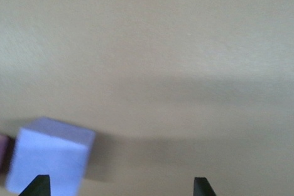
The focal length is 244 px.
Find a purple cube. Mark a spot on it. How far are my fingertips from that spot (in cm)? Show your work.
Where the fingertips would meet: pixel (122, 189), depth ≈ 16.4 cm
Purple cube: pixel (47, 157), depth ≈ 22.1 cm
Forward = object depth − fingertip depth = 22.1 − 16.4 = 5.7 cm
Right of the fingertips ≈ -7.1 cm
Down from the fingertips ≈ -0.8 cm
Total distance = √(forward² + right² + down²) = √(5.7² + (-7.1)² + (-0.8)²) = 9.1 cm
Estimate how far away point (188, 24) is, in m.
0.277
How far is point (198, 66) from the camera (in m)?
0.283
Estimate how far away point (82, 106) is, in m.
0.276
